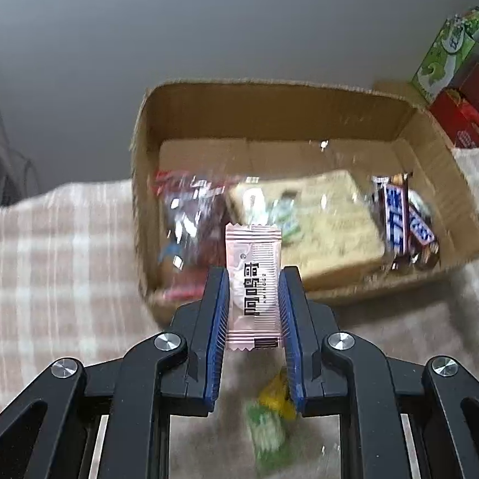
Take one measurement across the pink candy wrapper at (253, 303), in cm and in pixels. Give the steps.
Actual size ≈ 4.8 cm
Edge pixels: (253, 225), (253, 349)
Apparent size = 349 − 225 = 124 px
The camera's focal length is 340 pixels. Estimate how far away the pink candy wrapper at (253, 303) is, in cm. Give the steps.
Depth = focal length × actual size ÷ apparent size = 340 × 4.8 ÷ 124 = 13.2 cm
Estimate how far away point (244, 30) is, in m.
0.633
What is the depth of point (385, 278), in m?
0.249
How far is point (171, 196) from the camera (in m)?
0.190
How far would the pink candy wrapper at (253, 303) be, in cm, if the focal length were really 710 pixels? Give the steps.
Depth = focal length × actual size ÷ apparent size = 710 × 4.8 ÷ 124 = 27.5 cm
